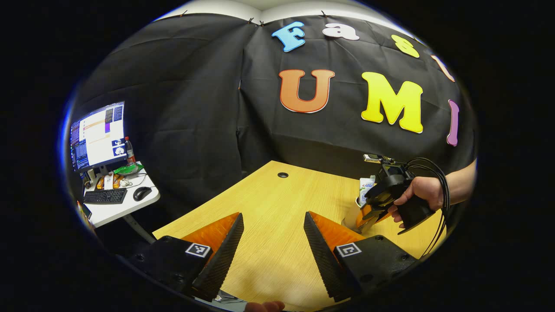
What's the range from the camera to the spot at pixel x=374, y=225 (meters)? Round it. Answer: 0.34m
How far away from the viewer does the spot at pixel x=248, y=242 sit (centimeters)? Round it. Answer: 29cm
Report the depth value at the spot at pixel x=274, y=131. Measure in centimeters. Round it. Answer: 84cm
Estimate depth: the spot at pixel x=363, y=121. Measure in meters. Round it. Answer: 0.60m
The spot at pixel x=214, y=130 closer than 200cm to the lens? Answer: yes
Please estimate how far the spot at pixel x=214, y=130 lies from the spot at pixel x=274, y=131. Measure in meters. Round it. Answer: 0.38m
